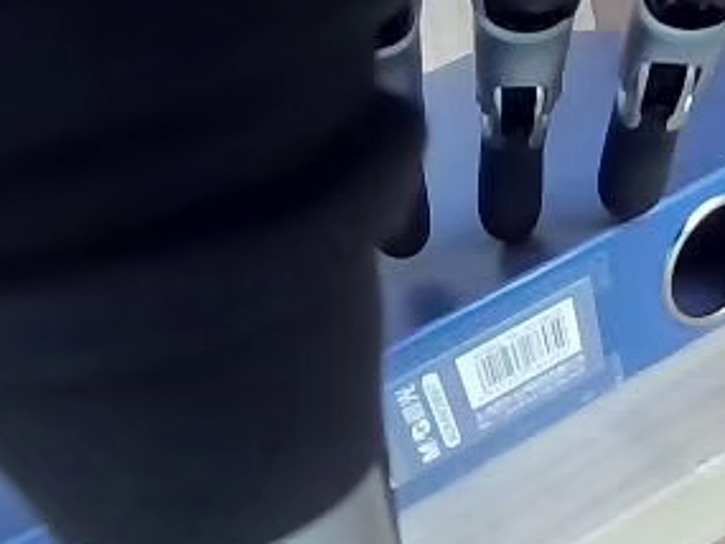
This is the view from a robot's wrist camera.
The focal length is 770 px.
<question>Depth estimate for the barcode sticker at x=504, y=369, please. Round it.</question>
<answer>about 15 centimeters</answer>
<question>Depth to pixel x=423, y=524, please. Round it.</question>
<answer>about 14 centimeters</answer>
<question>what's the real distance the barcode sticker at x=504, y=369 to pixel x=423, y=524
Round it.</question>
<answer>about 4 centimeters</answer>
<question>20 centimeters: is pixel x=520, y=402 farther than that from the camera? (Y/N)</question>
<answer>N</answer>
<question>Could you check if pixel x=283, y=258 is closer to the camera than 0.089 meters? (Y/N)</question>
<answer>Y</answer>
